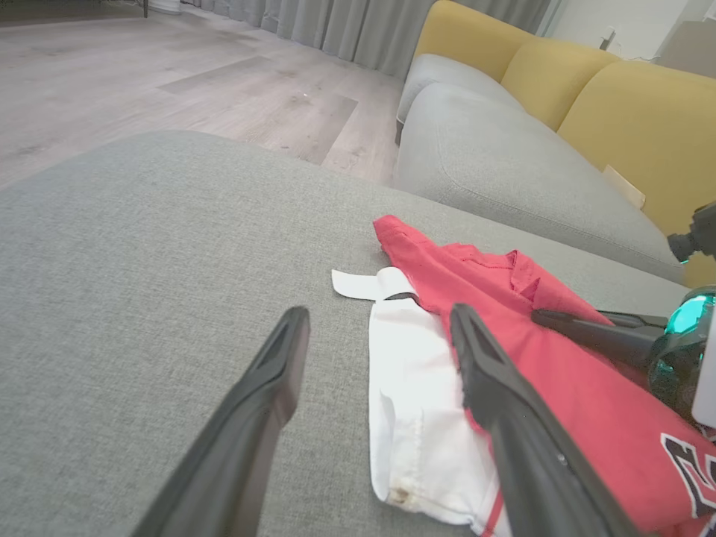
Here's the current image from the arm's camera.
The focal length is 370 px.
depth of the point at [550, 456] around 6.0 centimetres
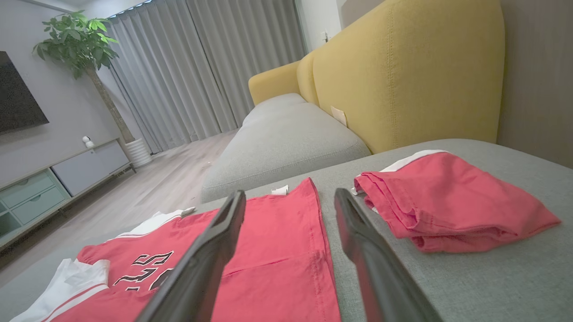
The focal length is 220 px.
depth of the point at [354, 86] around 71.0 centimetres
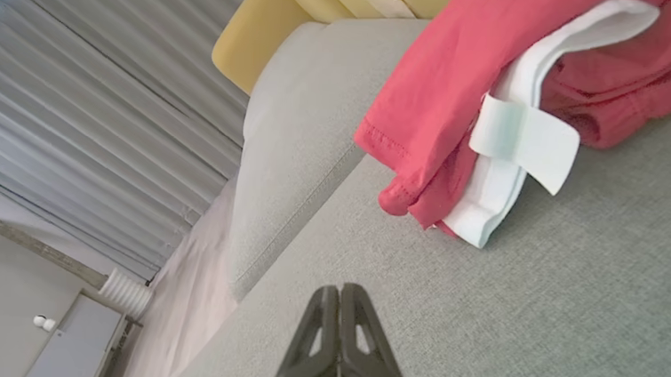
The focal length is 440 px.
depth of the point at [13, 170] around 370.6 centimetres
